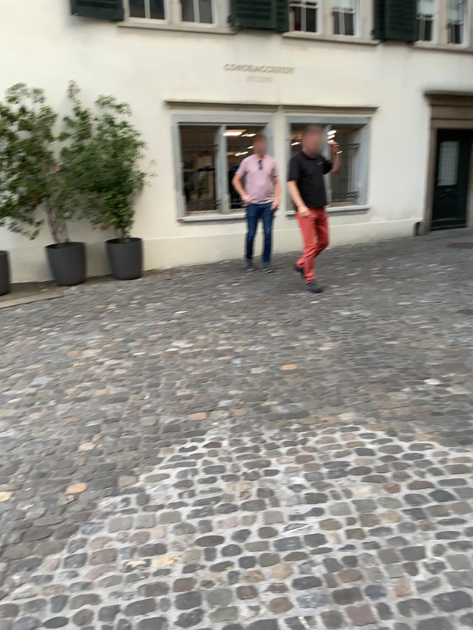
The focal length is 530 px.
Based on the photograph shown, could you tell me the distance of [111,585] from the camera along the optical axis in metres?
1.98

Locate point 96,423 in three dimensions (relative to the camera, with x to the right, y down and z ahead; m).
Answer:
(-0.88, 0.69, 3.27)

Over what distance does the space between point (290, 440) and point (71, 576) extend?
1.33 meters

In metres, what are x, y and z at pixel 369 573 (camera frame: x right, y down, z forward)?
(0.49, 0.97, 1.96)

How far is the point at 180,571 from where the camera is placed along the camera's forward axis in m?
2.03

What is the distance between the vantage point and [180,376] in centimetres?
394

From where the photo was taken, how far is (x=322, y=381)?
370 centimetres

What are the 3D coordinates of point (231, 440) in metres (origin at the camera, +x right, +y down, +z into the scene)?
(-0.03, 0.72, 2.98)

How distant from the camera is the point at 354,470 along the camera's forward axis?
8.54ft

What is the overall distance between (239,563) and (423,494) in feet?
3.00

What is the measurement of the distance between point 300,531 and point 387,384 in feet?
5.40

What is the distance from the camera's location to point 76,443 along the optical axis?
3053 millimetres

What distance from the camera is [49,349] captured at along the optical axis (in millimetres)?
4707

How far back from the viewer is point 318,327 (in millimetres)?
4840

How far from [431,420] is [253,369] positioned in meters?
1.39

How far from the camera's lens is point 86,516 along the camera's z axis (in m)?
2.39

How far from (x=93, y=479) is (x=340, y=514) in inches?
48.8

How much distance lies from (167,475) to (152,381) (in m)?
1.28
